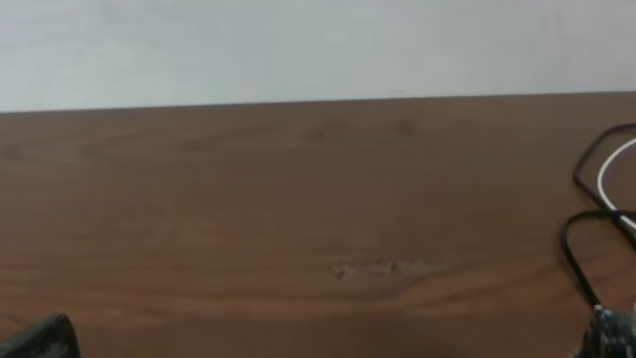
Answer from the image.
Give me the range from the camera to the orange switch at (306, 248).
I'd need a view that shows the orange switch, and this one doesn't.

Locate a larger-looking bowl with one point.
The camera can't see the larger-looking bowl from here.

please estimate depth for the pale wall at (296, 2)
55.5 cm

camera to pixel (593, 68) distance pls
59.4 cm

